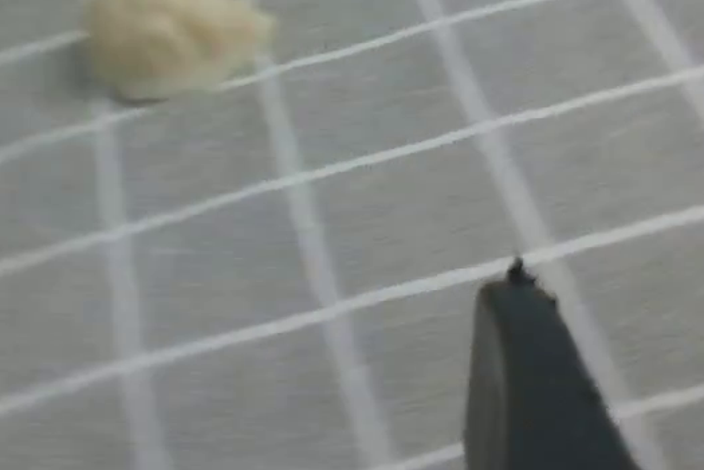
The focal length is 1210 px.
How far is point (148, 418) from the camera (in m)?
0.27
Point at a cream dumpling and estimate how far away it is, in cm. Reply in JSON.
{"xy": [174, 38], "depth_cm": 32.3}
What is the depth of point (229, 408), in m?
0.26
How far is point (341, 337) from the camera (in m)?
0.26
